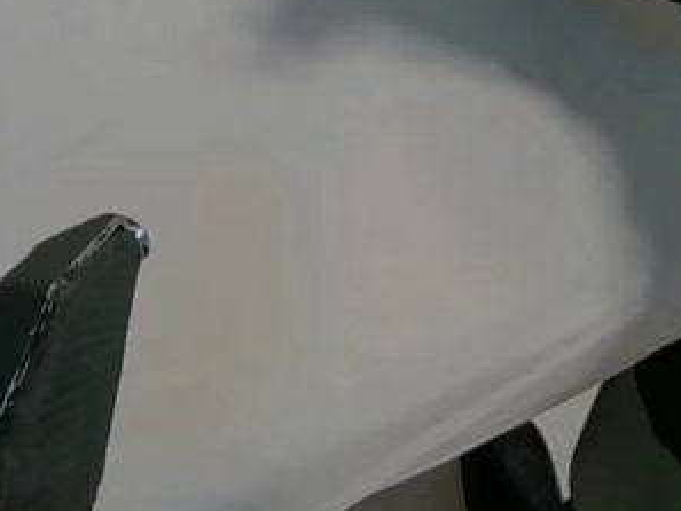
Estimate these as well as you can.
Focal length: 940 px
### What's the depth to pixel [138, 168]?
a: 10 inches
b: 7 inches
a

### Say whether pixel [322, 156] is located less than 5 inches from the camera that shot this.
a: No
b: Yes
a

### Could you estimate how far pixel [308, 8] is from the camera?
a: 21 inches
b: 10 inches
b

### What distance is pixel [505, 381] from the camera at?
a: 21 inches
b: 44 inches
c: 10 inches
c

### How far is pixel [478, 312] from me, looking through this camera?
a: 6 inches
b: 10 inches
b

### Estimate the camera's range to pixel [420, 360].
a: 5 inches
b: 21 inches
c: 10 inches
c

